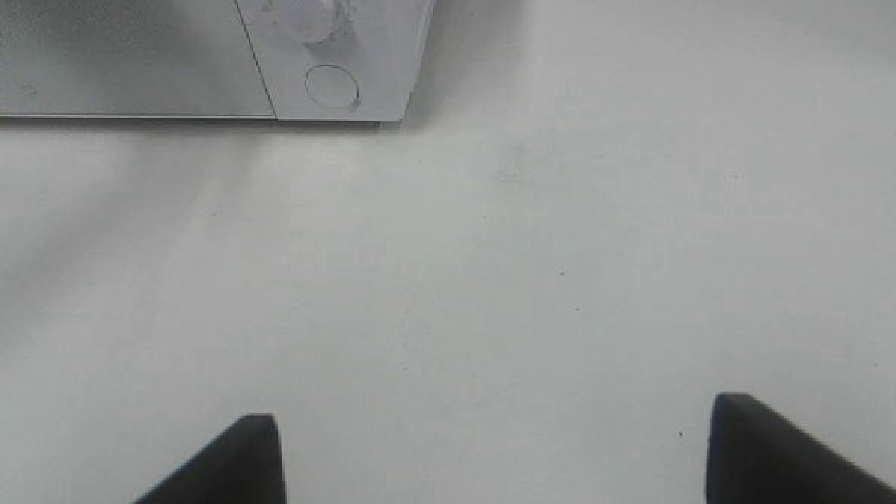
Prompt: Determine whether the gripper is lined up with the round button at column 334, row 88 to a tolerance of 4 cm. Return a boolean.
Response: False

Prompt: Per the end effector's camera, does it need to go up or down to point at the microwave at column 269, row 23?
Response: Up.

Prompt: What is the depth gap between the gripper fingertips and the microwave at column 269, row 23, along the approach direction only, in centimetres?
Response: Around 39.8 cm.

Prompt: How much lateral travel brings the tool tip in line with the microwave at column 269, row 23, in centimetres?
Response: 12.5 cm to the left.

